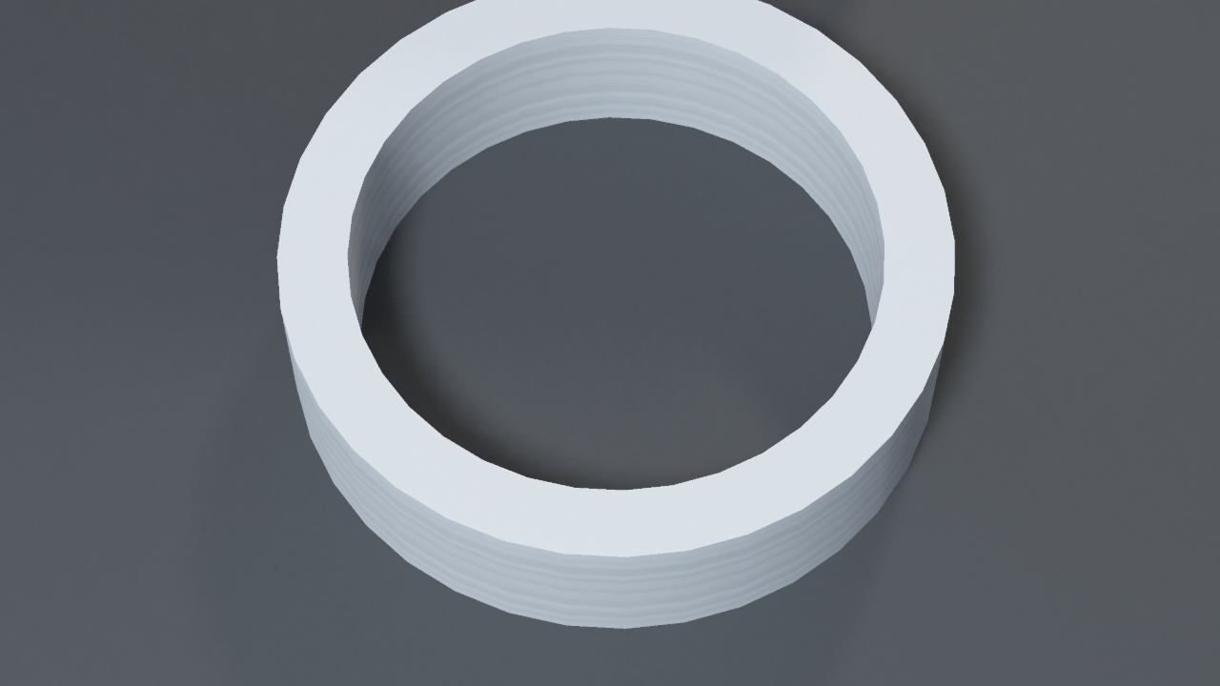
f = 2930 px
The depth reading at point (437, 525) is 0.397 m.
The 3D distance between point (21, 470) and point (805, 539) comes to 0.114 m.
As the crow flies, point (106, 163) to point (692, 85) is 0.091 m.
